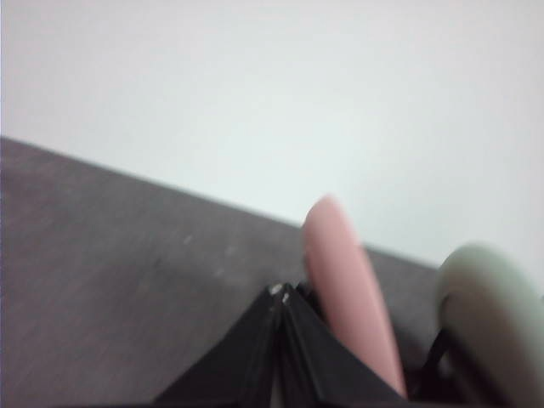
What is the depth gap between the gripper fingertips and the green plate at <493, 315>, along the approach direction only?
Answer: 158 millimeters.
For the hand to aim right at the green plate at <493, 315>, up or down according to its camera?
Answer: Down, as the camera sees it.
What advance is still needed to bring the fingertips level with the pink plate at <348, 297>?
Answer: Roughly 74 millimeters.
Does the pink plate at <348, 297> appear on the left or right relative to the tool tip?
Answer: That's right.
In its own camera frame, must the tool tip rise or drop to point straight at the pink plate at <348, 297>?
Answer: Down from the camera's view.
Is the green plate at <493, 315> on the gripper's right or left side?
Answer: Right, as far as I can tell.
